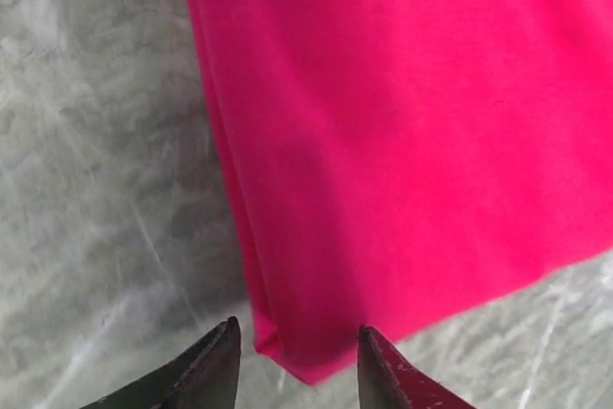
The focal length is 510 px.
how much further forward from the gripper tips to the red cloth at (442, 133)
(A) 10 cm
(B) 6 cm
(C) 2 cm
(D) 4 cm
Answer:
B
The red cloth is on the left or the right of the end effector?
(A) right
(B) left
Answer:
A
